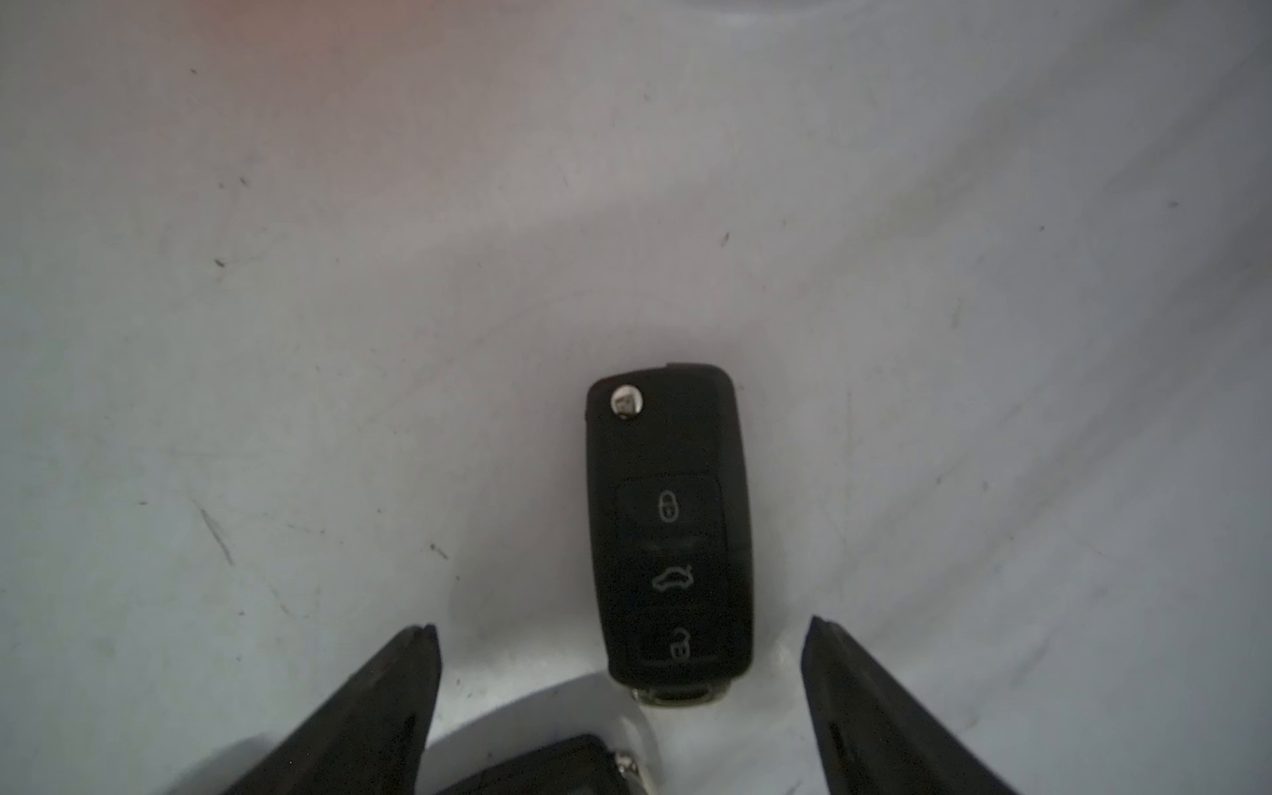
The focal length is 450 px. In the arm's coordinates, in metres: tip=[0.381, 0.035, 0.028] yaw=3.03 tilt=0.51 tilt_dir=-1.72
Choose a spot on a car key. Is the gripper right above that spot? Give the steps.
Car key: at (667, 529)
Going straight down, the gripper lands at: (623, 651)
Offset right in the image ≈ 0.009 m
Offset up in the image ≈ 0.025 m
Image right, in the arm's axes = (cos(yaw), sin(yaw)) = (cos(3.03), sin(3.03)) = (-0.994, 0.111)
Image up, in the arm's axes = (-sin(yaw), cos(yaw)) = (-0.111, -0.994)
Move = offset right · image right + offset up · image up = 0.009 · (-0.994, 0.111) + 0.025 · (-0.111, -0.994) = (-0.012, -0.024) m
Goal = tip + move = (0.381, 0.035) + (-0.012, -0.024) = (0.369, 0.011) m
Distance to move = √((-0.012)² + (-0.024)²) = 0.027 m
Lined up (within 0.02 m)? 0.027 ≥ 0.02, so no
